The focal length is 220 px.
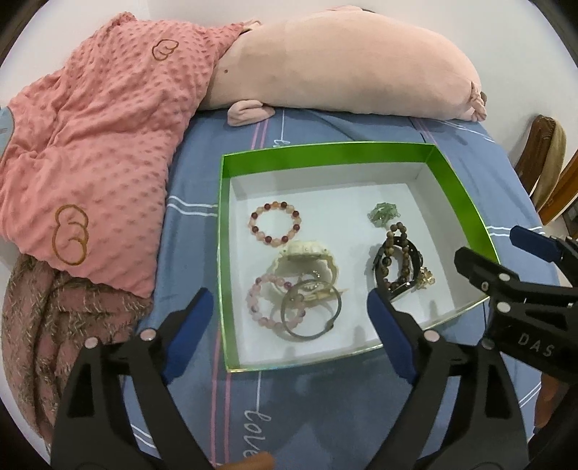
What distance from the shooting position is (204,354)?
0.626ft

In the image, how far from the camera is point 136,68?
20.9cm

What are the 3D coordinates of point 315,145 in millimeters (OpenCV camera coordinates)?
(29, -92, 226)

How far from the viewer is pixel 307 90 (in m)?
0.33

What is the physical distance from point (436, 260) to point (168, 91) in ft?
1.47

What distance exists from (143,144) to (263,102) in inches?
8.61

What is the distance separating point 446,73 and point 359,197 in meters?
0.35

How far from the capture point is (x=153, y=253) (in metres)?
0.22

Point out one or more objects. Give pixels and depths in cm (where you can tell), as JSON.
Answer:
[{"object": "pink dotted blanket", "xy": [94, 145]}, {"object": "blue bedsheet", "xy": [195, 231], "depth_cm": 26.0}, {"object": "cream watch", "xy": [307, 257], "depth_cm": 21.5}, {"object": "green-walled box", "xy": [462, 203], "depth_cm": 20.6}, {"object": "pink plush pillow", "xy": [343, 69], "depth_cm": 29.4}, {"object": "metal bangle", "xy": [311, 312]}]

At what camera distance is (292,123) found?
363mm

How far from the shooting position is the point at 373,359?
0.19 m

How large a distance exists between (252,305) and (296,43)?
0.41m

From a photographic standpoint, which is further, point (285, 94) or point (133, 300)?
point (285, 94)

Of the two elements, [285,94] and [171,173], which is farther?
[285,94]

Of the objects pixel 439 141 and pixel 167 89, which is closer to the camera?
pixel 167 89

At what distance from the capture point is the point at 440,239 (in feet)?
0.81

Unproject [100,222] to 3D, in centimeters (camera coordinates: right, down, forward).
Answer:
(-18.7, -0.8, 16.2)

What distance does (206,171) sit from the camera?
309mm
